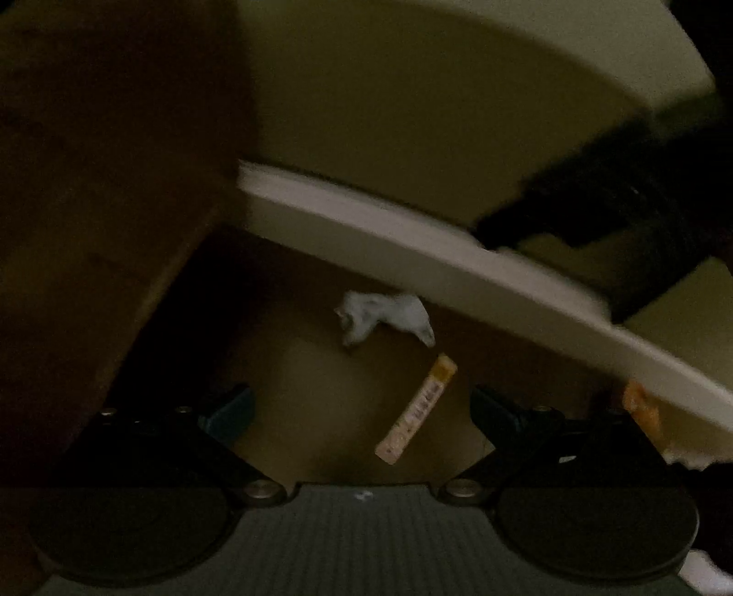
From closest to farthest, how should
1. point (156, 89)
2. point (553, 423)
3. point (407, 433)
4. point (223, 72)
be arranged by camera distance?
1. point (553, 423)
2. point (156, 89)
3. point (223, 72)
4. point (407, 433)

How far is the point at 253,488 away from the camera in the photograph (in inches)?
2.34

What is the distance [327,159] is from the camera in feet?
1.114

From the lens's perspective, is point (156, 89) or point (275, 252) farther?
point (275, 252)

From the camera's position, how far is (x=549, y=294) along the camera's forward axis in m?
0.338

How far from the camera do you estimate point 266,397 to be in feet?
1.344

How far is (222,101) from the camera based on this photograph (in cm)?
24.6

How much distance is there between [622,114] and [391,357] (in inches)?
15.04

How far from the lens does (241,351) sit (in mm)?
433

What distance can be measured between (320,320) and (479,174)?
28.3cm

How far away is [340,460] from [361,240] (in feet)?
0.858

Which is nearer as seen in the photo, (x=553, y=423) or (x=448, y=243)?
(x=553, y=423)

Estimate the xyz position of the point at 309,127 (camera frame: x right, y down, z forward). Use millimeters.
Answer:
(-58, -172, 309)

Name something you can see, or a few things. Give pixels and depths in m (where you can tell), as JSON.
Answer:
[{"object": "long narrow yellow-and-white wrapper", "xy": [417, 408], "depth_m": 0.411}, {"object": "orange scrap", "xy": [642, 408]}, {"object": "brown wooden cabinet", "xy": [106, 184]}, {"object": "crumpled white tissue", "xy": [385, 317]}, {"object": "white baseboard", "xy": [413, 248], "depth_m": 0.340}]

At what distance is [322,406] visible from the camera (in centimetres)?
41.1

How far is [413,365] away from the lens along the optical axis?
0.437 metres

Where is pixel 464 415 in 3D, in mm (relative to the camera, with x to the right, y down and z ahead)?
(126, 151, 407)

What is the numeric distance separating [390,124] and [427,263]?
148mm
